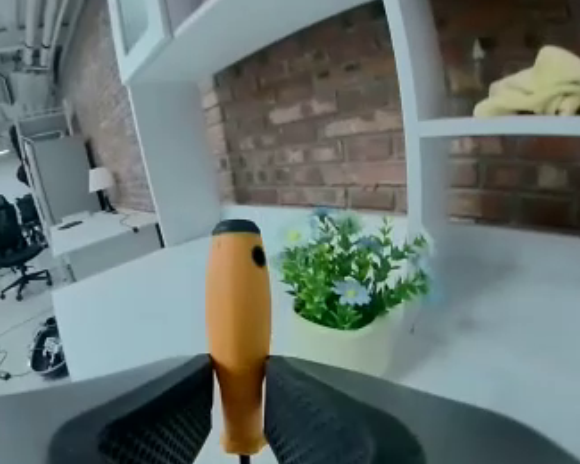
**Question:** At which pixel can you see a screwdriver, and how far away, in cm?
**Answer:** column 234, row 325, 10.3 centimeters

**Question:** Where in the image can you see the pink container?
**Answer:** I can't find the pink container in this picture.

